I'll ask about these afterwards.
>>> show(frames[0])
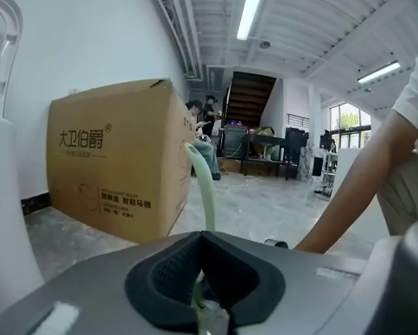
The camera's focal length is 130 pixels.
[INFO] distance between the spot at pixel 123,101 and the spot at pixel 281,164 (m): 3.0
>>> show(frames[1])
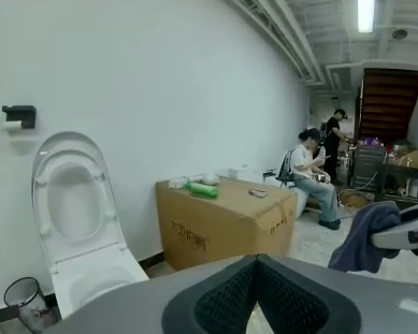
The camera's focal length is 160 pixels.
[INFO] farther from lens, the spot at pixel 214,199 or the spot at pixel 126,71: spot at pixel 126,71
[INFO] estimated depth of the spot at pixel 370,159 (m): 1.8
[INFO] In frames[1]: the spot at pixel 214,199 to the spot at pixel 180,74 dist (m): 1.0
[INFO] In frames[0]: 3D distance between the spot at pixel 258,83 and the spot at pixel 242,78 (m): 0.5
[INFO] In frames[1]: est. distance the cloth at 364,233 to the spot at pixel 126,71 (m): 1.3
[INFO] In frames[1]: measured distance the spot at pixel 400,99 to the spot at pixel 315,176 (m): 3.1
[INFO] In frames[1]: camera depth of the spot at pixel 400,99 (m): 1.8
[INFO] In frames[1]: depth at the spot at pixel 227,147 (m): 1.6
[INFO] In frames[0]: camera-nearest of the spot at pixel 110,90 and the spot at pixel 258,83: spot at pixel 110,90
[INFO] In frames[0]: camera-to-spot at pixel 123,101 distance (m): 0.4
